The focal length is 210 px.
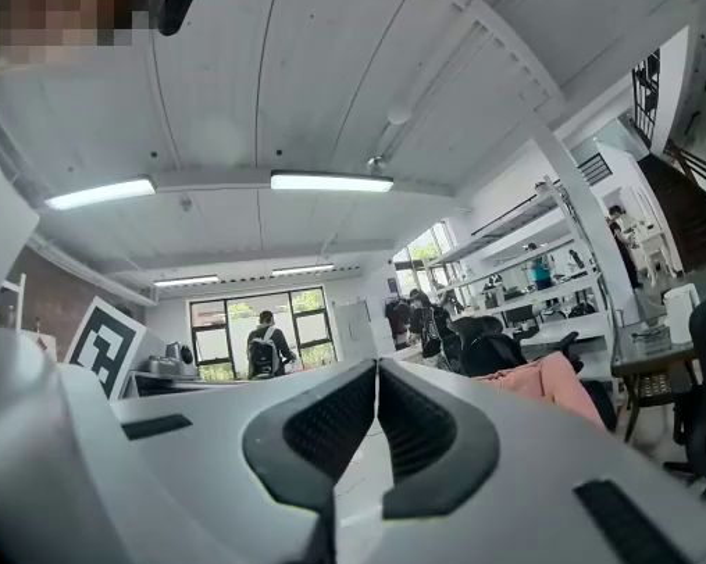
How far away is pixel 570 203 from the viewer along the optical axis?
134.9 cm

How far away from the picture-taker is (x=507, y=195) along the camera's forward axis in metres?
5.424

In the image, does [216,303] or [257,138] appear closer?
[257,138]

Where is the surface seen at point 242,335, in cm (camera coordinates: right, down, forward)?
(-283.7, 139.4, 516.9)

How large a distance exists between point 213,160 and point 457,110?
239.4 centimetres

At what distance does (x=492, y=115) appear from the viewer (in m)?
1.509

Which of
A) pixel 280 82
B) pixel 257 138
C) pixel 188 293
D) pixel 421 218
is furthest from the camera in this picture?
pixel 188 293

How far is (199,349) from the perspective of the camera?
15.959ft

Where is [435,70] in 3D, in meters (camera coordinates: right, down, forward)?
(0.591, -1.642, 1.071)

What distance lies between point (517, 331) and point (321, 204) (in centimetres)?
286.3

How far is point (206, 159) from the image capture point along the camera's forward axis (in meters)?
1.588

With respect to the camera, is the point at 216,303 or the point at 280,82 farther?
the point at 216,303

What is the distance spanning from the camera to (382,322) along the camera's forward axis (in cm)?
580.4

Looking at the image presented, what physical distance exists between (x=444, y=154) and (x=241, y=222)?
2.840 metres

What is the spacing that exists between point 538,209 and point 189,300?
7.129 meters

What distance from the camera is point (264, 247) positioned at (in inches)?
143.97

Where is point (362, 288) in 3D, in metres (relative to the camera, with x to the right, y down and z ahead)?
(0.250, 0.181, 5.947)

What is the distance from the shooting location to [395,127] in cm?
164.7

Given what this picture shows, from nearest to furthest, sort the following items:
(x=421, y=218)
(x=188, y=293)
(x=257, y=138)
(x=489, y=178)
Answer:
(x=257, y=138), (x=489, y=178), (x=421, y=218), (x=188, y=293)

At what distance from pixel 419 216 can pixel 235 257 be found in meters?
3.387

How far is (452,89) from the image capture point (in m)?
1.242

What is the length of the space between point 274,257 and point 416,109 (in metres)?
3.194

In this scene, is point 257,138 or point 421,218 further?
point 421,218
